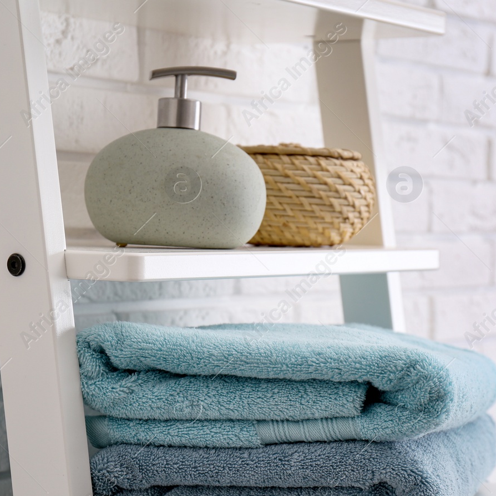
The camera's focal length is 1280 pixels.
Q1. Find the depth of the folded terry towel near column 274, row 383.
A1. About 0.923 meters

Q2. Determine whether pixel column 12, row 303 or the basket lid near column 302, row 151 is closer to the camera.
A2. Pixel column 12, row 303

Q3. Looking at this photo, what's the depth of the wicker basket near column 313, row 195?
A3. About 1.042 meters

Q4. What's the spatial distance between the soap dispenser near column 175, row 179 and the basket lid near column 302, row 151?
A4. About 0.152 meters

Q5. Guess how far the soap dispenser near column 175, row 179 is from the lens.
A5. About 0.934 meters

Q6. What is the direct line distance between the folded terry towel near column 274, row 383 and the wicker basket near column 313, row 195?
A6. About 0.190 meters

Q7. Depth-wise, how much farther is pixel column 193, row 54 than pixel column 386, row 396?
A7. About 0.272 meters

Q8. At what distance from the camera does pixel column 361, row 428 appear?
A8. About 0.912 meters

